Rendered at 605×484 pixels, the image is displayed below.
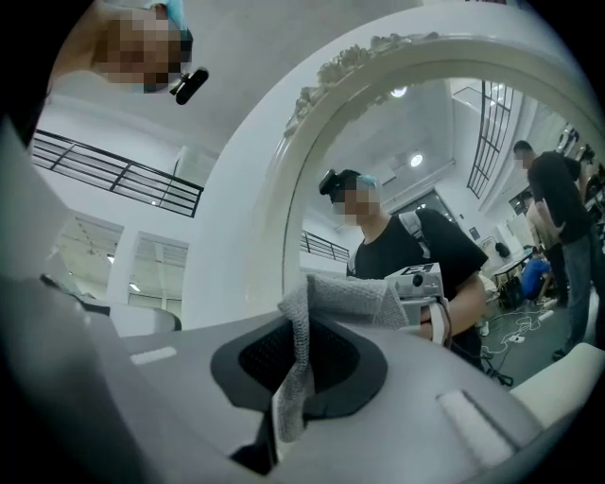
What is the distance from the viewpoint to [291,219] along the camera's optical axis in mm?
195

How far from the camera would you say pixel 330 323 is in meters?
0.080

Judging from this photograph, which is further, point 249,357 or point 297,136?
point 297,136

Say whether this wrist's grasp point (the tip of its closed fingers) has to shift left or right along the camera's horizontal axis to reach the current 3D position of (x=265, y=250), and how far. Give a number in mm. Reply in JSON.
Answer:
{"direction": "left", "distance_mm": 40}

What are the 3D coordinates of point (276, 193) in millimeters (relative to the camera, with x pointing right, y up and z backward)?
(-36, 60, -181)

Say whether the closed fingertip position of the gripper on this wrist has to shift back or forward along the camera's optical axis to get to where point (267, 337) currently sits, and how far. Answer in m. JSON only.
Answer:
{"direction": "back", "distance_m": 0.041}

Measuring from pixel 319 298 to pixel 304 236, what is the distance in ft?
13.831

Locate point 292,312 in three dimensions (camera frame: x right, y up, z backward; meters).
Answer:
(-0.008, -0.048, -0.087)

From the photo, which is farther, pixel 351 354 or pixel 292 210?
pixel 292 210

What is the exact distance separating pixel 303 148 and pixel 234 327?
8.67 inches

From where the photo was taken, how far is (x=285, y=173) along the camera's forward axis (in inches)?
7.28

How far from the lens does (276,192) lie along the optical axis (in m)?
0.181

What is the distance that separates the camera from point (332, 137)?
0.206m

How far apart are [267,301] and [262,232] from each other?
0.082 metres

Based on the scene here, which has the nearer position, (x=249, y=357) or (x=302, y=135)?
(x=249, y=357)

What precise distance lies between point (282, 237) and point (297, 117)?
188mm

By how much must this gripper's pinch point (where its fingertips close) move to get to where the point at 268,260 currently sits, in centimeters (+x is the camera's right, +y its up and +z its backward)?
(-3.5, 2.8, -6.1)

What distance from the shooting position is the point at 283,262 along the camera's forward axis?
176mm

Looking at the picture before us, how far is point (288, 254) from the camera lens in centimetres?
18.4

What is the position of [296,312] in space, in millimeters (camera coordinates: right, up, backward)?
(-5, -48, -87)

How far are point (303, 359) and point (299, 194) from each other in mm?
192

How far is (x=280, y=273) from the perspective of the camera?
0.557 feet

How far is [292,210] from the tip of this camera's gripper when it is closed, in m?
0.130

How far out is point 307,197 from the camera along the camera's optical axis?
21.2 centimetres

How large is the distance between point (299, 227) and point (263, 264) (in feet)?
0.241
